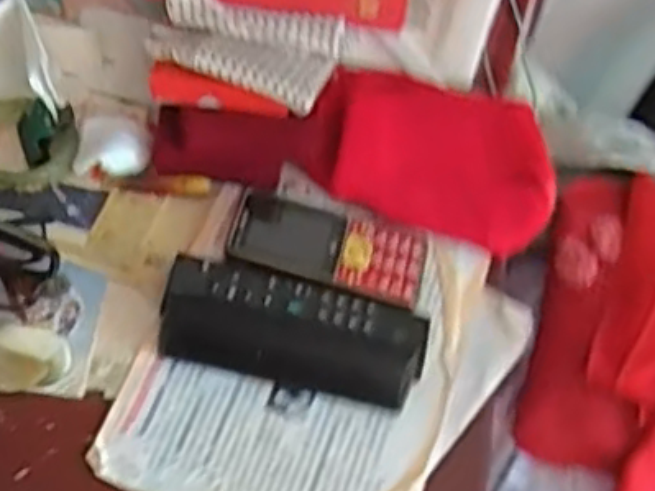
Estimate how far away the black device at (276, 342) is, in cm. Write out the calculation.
Edges: (162, 298), (423, 362)
Real span across the line of sight: about 16.0 cm
Span in pixels = sqrt((423 - 162)^2 + (362 - 298)^2) = 269 px
Focal length: about 940 px
Depth = focal length * real span / span in pixels = 940 * 16.0 / 269 = 55.9 cm
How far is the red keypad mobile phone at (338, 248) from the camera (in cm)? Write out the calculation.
Edges: (233, 220), (423, 274)
Real span across the line of sight: about 12.4 cm
Span in pixels = sqrt((423 - 233)^2 + (274 - 220)^2) = 198 px
Depth = focal length * real span / span in pixels = 940 * 12.4 / 198 = 58.9 cm
